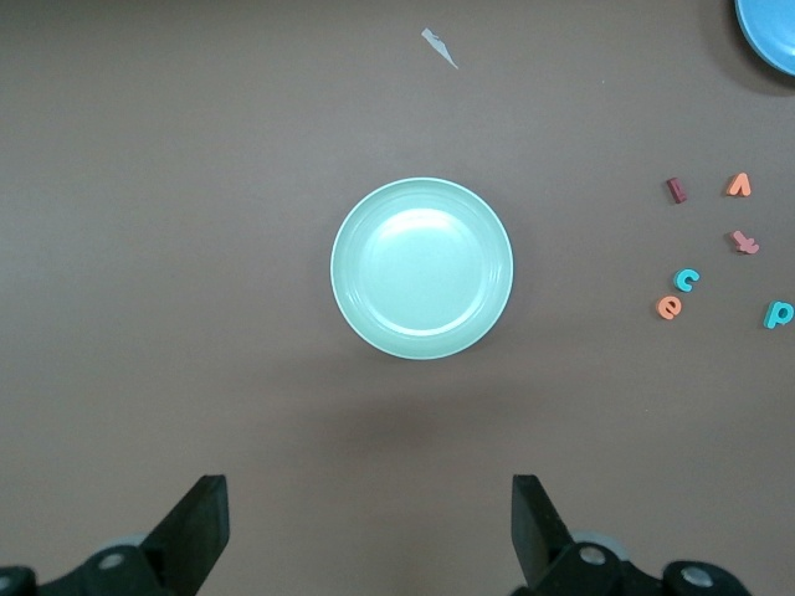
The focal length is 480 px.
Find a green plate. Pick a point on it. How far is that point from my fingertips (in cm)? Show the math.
Where the fingertips would meet: at (371, 485), depth ≈ 16.4 cm
Green plate: at (420, 255), depth ≈ 53.6 cm
Ahead = object depth − fingertip depth = 53.6 − 16.4 = 37.2 cm
Right of the fingertips ≈ 3.2 cm
Down from the fingertips ≈ -11.6 cm
Distance = √(ahead² + right² + down²) = √(37.2² + 3.2² + (-11.6)²) = 39.1 cm
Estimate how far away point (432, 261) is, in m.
0.54
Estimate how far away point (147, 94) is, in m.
0.53
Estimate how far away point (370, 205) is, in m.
0.52
